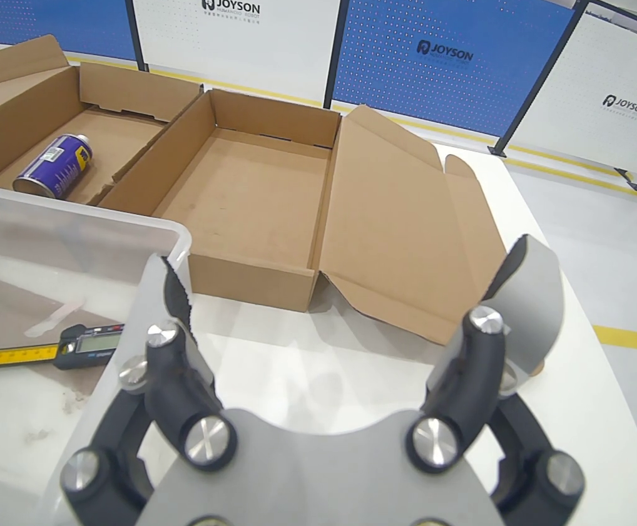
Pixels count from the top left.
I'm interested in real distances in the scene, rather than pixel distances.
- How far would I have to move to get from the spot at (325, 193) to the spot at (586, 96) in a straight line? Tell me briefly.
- Straight line: 2.71 meters.
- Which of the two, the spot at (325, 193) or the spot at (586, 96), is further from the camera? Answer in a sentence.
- The spot at (586, 96) sits farther back.
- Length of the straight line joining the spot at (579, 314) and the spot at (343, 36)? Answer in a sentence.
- It's about 2.27 meters.
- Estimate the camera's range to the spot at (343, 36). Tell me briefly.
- About 1.92 meters.
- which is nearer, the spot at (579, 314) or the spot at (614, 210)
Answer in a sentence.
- It's the spot at (579, 314).
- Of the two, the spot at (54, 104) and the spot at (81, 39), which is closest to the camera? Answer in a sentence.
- The closer one is the spot at (54, 104).
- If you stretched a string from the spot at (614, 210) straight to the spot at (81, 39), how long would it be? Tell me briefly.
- approx 4.27 meters
